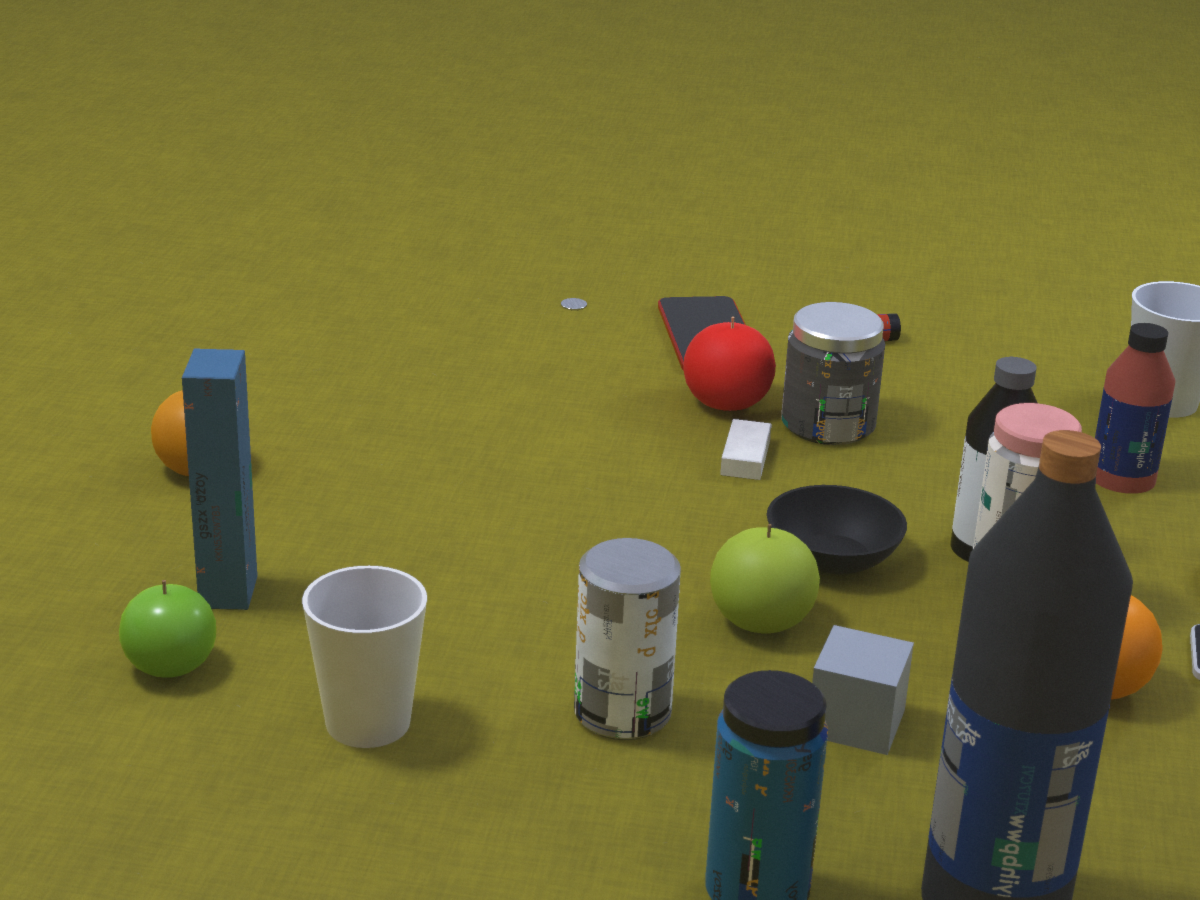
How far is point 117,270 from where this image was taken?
6.438ft

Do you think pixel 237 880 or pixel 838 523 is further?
pixel 838 523

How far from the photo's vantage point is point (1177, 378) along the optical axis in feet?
5.684

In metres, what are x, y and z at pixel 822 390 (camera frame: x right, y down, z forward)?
(0.188, -0.050, 1.658)

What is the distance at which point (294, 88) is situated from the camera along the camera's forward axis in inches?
97.99

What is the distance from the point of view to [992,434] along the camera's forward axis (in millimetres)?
1422

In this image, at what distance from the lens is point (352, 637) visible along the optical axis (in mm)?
1234

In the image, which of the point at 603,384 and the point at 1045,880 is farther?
the point at 603,384

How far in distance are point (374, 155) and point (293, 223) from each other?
0.747 ft

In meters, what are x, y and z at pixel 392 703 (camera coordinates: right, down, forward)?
(-0.135, 0.165, 1.274)

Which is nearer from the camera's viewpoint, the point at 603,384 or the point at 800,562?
the point at 800,562

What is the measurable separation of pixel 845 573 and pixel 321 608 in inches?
16.47

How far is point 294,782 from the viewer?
125.4 centimetres

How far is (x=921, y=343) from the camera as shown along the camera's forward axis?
1.877 meters

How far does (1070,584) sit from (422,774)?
45.3 centimetres

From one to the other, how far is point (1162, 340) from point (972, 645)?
59.8cm

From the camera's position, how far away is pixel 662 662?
1.283 metres

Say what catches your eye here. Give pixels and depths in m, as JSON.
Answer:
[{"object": "jar", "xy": [766, 788], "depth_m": 1.101}, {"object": "cup", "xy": [366, 660], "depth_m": 1.245}]
